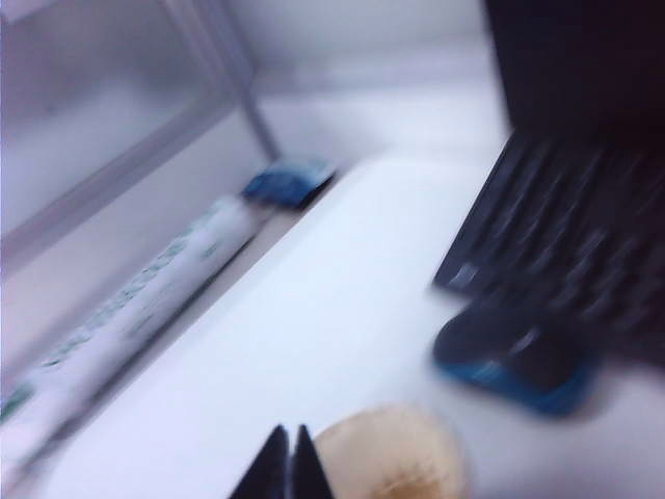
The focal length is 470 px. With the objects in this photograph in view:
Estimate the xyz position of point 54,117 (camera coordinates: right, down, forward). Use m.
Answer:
(-0.331, -0.152, 0.554)

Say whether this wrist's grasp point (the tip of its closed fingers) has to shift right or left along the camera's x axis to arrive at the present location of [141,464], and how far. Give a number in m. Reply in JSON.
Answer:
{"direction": "left", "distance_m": 0.140}

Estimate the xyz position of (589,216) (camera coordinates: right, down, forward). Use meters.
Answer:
(0.165, -0.020, 0.312)

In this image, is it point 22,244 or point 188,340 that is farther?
point 22,244

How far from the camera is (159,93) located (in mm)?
636

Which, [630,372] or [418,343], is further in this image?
[418,343]

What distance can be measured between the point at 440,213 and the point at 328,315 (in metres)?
0.149

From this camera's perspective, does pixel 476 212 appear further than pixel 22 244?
No

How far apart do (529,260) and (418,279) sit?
0.102 m

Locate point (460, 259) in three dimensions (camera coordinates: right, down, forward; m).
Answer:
(0.092, 0.009, 0.357)

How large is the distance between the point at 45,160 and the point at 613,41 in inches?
22.64

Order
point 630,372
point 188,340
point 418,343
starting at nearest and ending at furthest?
point 630,372 < point 418,343 < point 188,340

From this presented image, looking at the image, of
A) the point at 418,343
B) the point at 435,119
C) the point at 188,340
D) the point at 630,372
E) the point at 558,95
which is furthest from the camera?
the point at 435,119

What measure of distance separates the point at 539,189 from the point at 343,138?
33.6 centimetres

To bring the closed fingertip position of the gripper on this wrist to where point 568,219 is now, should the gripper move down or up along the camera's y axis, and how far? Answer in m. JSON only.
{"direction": "up", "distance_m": 0.056}

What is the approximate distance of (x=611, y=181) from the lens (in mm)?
315

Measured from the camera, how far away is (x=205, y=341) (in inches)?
17.29

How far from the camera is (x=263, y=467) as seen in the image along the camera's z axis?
3.20 inches

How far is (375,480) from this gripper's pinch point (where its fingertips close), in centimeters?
11.8

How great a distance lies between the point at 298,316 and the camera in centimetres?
41.9

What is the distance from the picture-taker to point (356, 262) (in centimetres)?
44.6

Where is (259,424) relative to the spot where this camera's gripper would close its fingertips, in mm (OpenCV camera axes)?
(-49, 92, 252)

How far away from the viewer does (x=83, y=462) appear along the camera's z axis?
0.381 m

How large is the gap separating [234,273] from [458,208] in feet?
1.005

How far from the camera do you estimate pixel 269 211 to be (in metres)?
0.696

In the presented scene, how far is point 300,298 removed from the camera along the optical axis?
17.18 inches

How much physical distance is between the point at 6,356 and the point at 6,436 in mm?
140
